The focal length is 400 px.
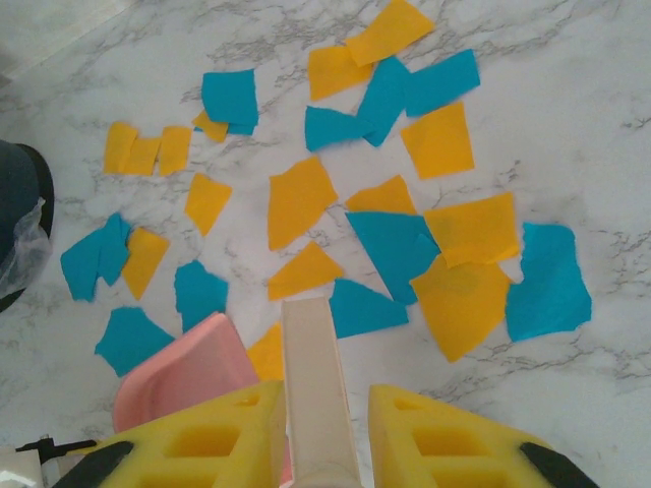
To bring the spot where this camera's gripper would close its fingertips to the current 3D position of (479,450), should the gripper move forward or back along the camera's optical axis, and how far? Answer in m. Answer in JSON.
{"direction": "back", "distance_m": 0.028}

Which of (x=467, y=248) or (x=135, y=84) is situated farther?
(x=135, y=84)

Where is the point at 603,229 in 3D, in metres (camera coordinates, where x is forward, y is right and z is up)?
(0.247, 0.173, 0.011)

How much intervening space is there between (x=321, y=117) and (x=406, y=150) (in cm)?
8.4

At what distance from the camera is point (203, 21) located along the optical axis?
0.432 metres

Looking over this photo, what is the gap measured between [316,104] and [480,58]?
136 millimetres

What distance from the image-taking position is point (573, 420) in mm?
235

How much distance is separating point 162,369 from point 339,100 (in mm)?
285

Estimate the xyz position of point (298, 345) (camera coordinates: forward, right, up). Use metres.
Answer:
(0.094, -0.006, -0.023)

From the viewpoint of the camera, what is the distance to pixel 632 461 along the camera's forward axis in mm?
221

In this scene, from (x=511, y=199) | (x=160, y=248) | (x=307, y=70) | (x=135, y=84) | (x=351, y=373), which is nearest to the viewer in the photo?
(x=511, y=199)

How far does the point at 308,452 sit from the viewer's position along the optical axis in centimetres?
7.9

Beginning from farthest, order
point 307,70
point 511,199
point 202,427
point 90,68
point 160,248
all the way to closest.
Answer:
point 90,68 > point 160,248 > point 307,70 > point 511,199 > point 202,427

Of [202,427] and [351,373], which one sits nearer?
[202,427]

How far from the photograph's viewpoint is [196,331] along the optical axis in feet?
1.150

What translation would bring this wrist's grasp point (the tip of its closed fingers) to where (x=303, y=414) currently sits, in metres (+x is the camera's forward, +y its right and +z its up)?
(-0.010, -0.005, 0.001)

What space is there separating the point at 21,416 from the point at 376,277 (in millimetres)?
425

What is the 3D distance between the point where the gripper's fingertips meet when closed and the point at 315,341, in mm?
14

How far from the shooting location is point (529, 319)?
254 millimetres

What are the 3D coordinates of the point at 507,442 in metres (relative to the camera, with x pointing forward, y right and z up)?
(0.063, 0.029, -0.031)

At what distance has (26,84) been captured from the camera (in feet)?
1.829

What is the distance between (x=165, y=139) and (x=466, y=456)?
1.423 ft

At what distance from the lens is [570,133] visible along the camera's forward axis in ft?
0.868

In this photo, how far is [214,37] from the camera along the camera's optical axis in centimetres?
42.1

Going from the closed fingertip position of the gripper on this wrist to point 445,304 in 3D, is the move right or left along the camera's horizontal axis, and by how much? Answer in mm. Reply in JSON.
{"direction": "right", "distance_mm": 82}

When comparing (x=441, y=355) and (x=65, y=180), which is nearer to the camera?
(x=441, y=355)

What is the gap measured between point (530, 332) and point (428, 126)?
0.539ft
